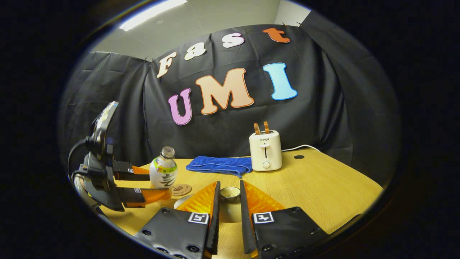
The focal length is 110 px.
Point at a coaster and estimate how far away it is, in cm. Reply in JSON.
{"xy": [181, 189], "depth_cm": 34.1}
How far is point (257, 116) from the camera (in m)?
0.738
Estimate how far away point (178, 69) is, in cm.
93.2
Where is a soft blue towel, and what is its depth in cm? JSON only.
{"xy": [235, 166], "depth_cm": 48.7}
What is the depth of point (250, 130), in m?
0.769
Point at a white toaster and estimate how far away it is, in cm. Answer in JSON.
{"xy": [264, 141], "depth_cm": 42.3}
